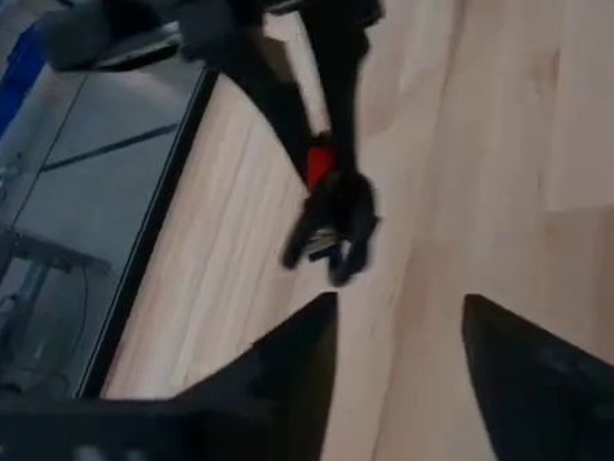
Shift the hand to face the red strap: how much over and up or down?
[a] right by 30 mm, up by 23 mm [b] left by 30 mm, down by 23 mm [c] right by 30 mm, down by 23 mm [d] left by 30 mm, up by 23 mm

[d] left by 30 mm, up by 23 mm

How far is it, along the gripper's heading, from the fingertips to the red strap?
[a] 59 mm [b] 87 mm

[b] 87 mm

